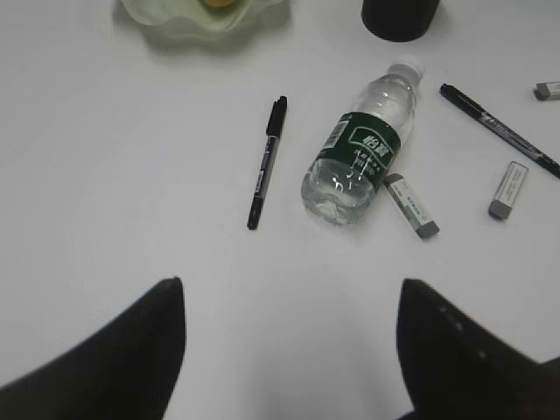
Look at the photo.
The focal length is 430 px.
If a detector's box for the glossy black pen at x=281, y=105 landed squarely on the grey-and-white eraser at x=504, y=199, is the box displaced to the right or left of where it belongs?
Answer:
right
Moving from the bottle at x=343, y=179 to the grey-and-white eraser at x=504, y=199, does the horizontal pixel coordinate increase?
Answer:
yes
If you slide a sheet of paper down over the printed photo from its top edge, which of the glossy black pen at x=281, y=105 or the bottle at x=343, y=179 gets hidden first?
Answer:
the glossy black pen
